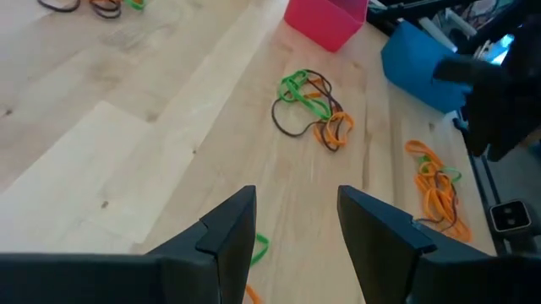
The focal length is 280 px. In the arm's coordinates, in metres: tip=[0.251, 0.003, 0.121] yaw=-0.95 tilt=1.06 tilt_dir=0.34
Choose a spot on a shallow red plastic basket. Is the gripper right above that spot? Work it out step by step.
Shallow red plastic basket: at (327, 19)
Spot straight below the gripper: (210, 276)
Gap right in the image ≈ 0.121 m
Gap up in the image ≈ 0.384 m
Image right, in the arm's axes = (cos(yaw), sin(yaw)) = (cos(-0.95), sin(-0.95)) = (0.582, -0.813)
Image up, in the arm's axes = (-sin(yaw), cos(yaw)) = (0.813, 0.582)
Move = gap right * image right + gap up * image up = 0.121 * (0.582, -0.813) + 0.384 * (0.813, 0.582) = (0.383, 0.125) m
Target = tip + move = (0.251, 0.003) + (0.383, 0.125) = (0.634, 0.128) m
Length of the move = sqrt(0.383^2 + 0.125^2) = 0.403 m
Lined up (within 0.02 m)? 0.403 >= 0.02, so no
